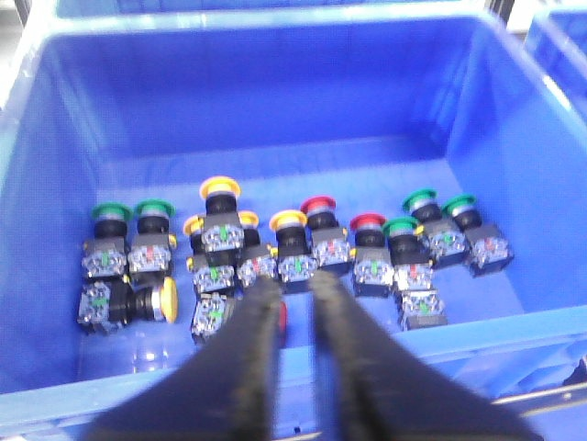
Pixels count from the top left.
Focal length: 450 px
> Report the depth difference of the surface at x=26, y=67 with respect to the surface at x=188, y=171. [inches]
-5.9 inches
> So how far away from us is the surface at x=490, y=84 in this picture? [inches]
17.3 inches
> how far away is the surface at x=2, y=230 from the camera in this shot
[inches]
10.9 inches
